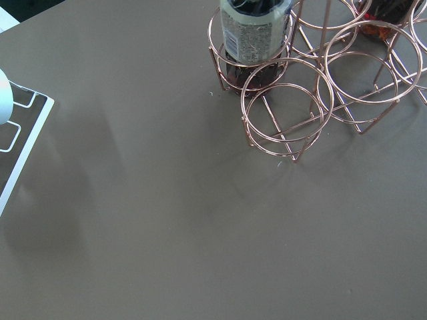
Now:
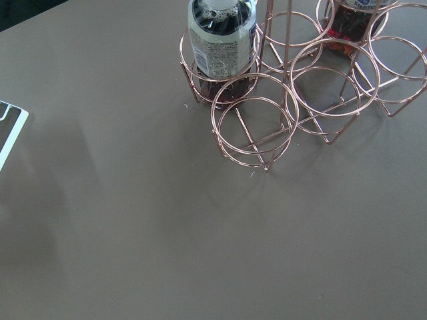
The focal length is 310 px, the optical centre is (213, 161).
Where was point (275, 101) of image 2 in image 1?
[306, 87]
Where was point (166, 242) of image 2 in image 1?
[191, 231]
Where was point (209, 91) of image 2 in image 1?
[237, 77]
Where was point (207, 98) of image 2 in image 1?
[235, 85]
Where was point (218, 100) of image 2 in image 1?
[247, 86]
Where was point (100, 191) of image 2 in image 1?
[125, 179]
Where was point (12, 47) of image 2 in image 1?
[37, 34]
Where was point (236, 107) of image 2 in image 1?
[263, 95]
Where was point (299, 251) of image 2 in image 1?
[329, 243]
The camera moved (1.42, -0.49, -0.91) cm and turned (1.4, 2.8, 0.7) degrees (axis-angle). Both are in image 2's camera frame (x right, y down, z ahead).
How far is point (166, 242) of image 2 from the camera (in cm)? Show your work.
In image 1: (191, 231)
Lens distortion: small
Without the rotation = (191, 231) rotated by (-1.4, -2.8, -0.7) degrees = (176, 240)
Disparity in x = 176 - 166 = 10 px
Pixels from centre = 176 - 213 = -37 px
Depth = (focal length · move right - pixels from centre · move ahead) / disparity = (310 · 1.42 - (-37) · (-0.91)) / 10 = (440.2 - 33.67) / 10 = 406.53 / 10 = 40.7 cm
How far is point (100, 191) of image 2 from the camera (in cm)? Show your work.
In image 1: (125, 179)
Lens distortion: small
Without the rotation = (125, 179) rotated by (-1.4, -2.8, -0.7) degrees = (108, 188)
Disparity in x = 108 - 100 = 8 px, too small to triangulate
Depth by eye ≈ 43.1 cm
